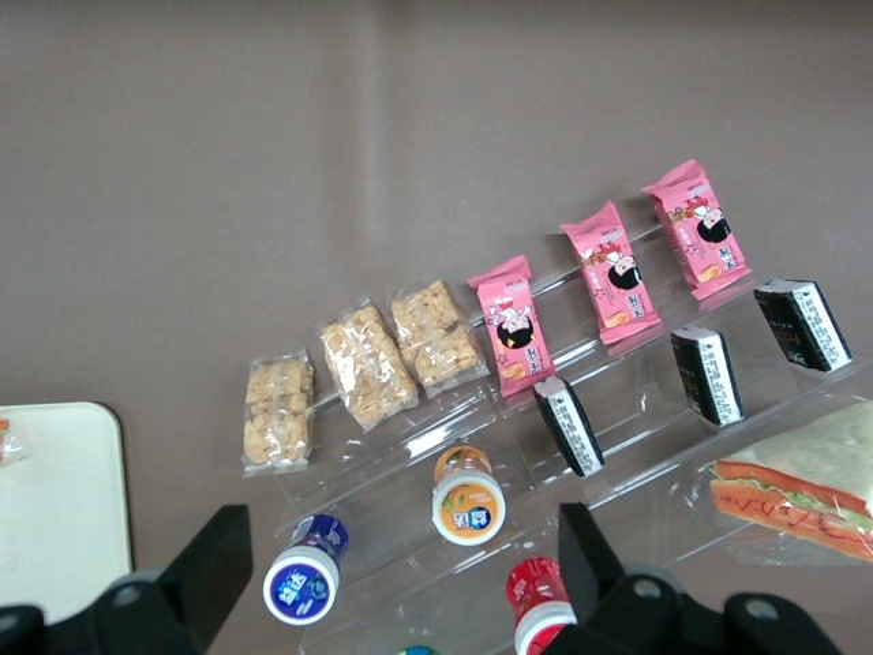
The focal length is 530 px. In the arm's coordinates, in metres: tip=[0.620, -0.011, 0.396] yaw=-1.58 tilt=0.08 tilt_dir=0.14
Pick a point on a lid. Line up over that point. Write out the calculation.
Lid: pixel (302, 580)
Spot straight below the gripper: (439, 367)
Error right in the picture ~ -0.104 m
Error up in the picture ~ -0.147 m
Picture right, in the arm's axes = (cos(yaw), sin(yaw)) = (cos(-1.58), sin(-1.58)) = (-0.009, -1.000)
Picture up, in the arm's axes = (-sin(yaw), cos(yaw)) = (1.000, -0.009)
Move = error right * picture right + error up * picture up = -0.104 * (-0.009, -1.000) + (-0.147) * (1.000, -0.009) = (-0.146, 0.105) m
New position = tip + move = (0.620, -0.011) + (-0.146, 0.105) = (0.474, 0.094) m
Distance to move = sqrt((-0.146)**2 + 0.105**2) = 0.180 m
Already lined up (within 0.02 m)? 0.180 >= 0.02, so no
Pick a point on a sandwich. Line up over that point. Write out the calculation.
Sandwich: pixel (801, 483)
Spot straight below the gripper: (439, 367)
Error right in the picture ~ 0.244 m
Error up in the picture ~ -0.063 m
Picture right, in the arm's axes = (cos(yaw), sin(yaw)) = (cos(-1.58), sin(-1.58)) = (-0.009, -1.000)
Picture up, in the arm's axes = (-sin(yaw), cos(yaw)) = (1.000, -0.009)
Move = error right * picture right + error up * picture up = 0.244 * (-0.009, -1.000) + (-0.063) * (1.000, -0.009) = (-0.065, -0.243) m
New position = tip + move = (0.620, -0.011) + (-0.065, -0.243) = (0.555, -0.254) m
Distance to move = sqrt((-0.065)**2 + (-0.243)**2) = 0.252 m
Already lined up (within 0.02 m)? 0.252 >= 0.02, so no
